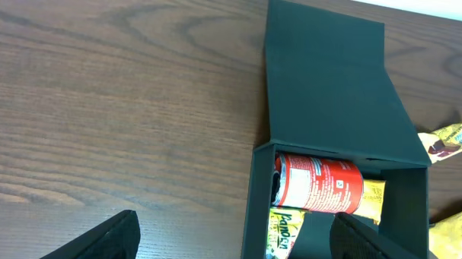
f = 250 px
The can at (318, 183) is located 205 mm from the end effector's fingertips.
From the fingertips, the distance to the yellow packet at (450, 140) comes to 435 mm.
